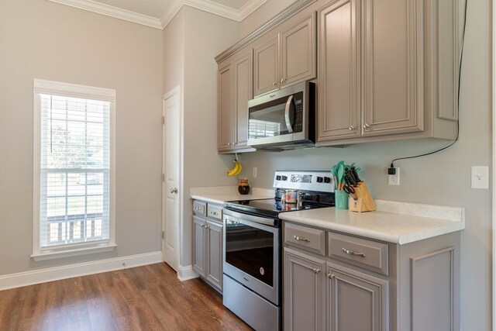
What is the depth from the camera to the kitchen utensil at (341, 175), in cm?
215.2
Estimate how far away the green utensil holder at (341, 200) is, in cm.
216.0
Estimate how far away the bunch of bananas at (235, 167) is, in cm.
352.5
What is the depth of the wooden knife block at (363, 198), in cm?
202.3
